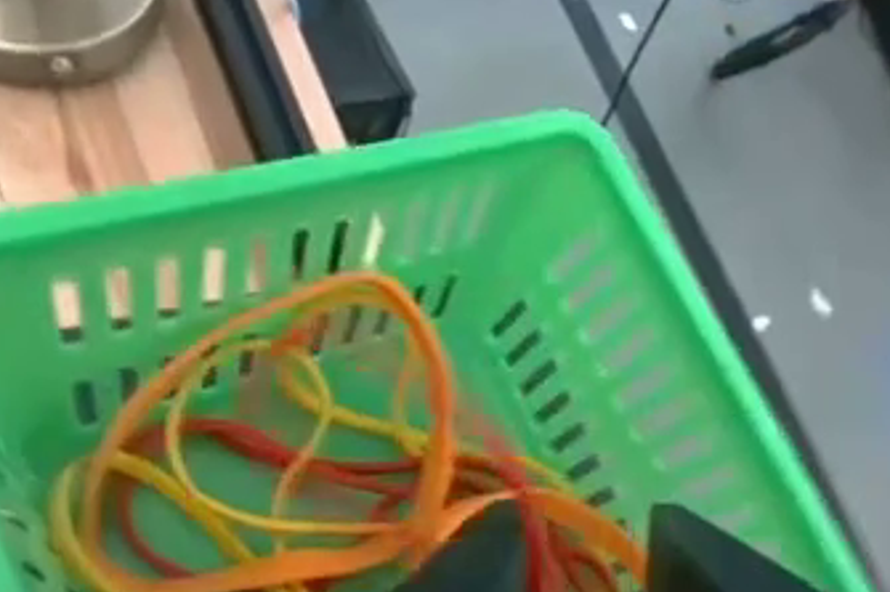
(1) the move, not forward, that aims the claw at the green basket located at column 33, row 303? No need to be exact.
Solution: left by 3 inches and up by 1 inch
(2) Tell me how far into the scene the green basket sits, measured from the camera. No need to be exact.
Solution: 4 inches
